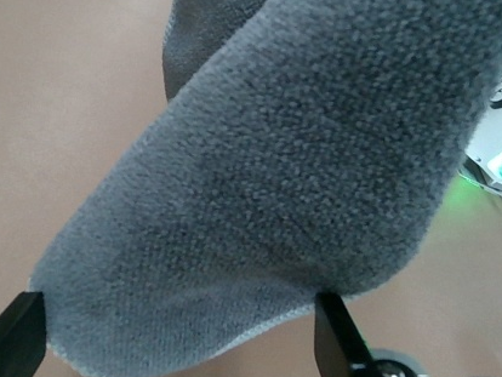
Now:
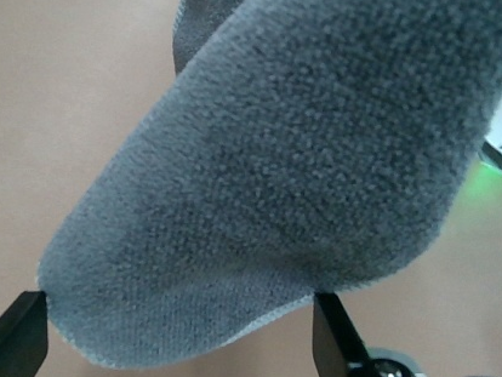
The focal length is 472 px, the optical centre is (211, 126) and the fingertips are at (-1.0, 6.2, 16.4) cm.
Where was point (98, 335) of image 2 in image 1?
[90, 349]
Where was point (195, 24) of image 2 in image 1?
[185, 39]
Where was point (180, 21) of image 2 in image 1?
[169, 34]
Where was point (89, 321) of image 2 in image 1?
[81, 336]
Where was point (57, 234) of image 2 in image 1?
[49, 251]
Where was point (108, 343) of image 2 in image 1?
[100, 357]
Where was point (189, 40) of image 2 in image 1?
[179, 54]
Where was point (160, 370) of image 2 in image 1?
out of view
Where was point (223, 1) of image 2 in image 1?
[213, 19]
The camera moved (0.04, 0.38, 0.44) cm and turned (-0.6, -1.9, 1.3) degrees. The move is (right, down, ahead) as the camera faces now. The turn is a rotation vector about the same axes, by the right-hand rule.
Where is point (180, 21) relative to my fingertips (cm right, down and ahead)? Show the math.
Same point in image 1: (169, 34)
Lens distortion: small
With the camera's turn undone = (169, 34) rotated by (0.6, 1.9, -1.3) degrees = (183, 30)
Parallax in y = 30 - 21 = 9 px, too small to triangulate
Estimated depth: about 19.5 cm
Right of the camera = (x - centre x) * depth / focal length = (180 - 211) * 19.5 / 472 = -1.3 cm
Down from the camera = (y - centre y) * depth / focal length = (21 - 126) * 19.5 / 472 = -4.3 cm
From the fingertips = (right, down, depth) - fingertips = (-1.3, -4.3, 19.5) - (-1.0, 6.2, 16.4) = (-0.3, -10.5, 3.1) cm
Between the fingers? no
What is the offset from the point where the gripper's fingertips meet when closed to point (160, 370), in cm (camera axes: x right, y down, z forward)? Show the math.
Same point in image 1: out of view, so can't triangulate
Estimated depth: about 33.6 cm
Right of the camera = (x - centre x) * depth / focal length = (160 - 211) * 33.6 / 472 = -3.6 cm
Down from the camera = (y - centre y) * depth / focal length = (370 - 126) * 33.6 / 472 = 17.4 cm
From the fingertips = (right, down, depth) - fingertips = (-3.6, 17.4, 33.6) - (-1.0, 6.2, 16.4) = (-2.6, 11.2, 17.2) cm
Between the fingers? no
